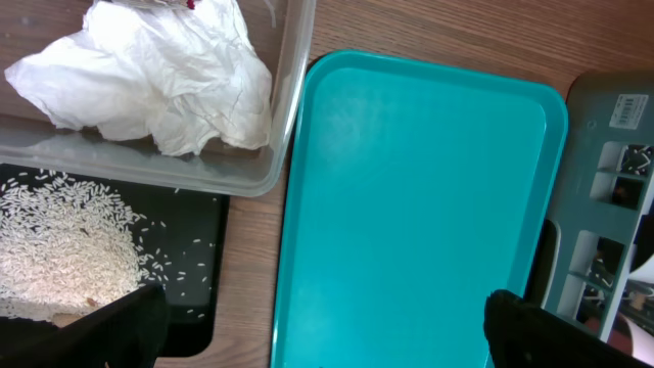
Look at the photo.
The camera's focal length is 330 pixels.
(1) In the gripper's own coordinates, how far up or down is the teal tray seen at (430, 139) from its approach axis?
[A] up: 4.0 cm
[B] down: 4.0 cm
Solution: B
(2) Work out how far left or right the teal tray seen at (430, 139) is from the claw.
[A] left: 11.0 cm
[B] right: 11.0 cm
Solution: B
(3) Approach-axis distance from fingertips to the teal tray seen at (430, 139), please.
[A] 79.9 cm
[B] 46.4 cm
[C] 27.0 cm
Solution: C
